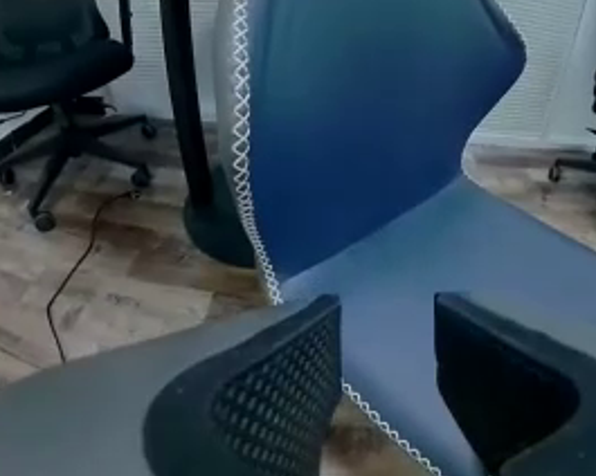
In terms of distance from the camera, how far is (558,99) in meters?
1.113

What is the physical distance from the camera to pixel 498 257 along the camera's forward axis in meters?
0.395

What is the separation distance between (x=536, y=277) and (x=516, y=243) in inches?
2.30

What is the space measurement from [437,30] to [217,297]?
0.776 m

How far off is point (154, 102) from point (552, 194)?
174.4cm

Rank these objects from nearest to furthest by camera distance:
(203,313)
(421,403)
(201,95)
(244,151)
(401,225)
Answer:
(244,151) → (421,403) → (401,225) → (203,313) → (201,95)

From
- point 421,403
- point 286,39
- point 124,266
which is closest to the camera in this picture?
point 286,39

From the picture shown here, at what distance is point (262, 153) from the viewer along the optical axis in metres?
0.227

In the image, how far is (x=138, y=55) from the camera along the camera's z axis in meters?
1.297

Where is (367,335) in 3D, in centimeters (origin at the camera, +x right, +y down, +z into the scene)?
(6.5, 9.8, 33.8)

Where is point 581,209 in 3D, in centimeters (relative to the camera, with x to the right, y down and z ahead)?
(103.9, -4.0, 99.8)

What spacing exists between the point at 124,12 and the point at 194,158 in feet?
2.043

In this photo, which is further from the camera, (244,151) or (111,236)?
(111,236)

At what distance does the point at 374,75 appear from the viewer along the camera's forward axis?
29.6cm

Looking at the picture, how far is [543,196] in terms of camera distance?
1.069m

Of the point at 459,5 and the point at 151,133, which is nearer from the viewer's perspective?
the point at 459,5

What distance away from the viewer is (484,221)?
1.430ft

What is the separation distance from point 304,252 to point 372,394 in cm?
15.2

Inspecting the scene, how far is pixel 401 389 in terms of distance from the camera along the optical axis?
299 millimetres

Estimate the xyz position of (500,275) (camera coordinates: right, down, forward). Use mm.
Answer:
(242, 58, 378)

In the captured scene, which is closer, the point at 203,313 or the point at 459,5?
the point at 459,5

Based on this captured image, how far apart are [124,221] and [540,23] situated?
1.671 metres

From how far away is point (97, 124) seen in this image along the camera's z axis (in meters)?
1.243
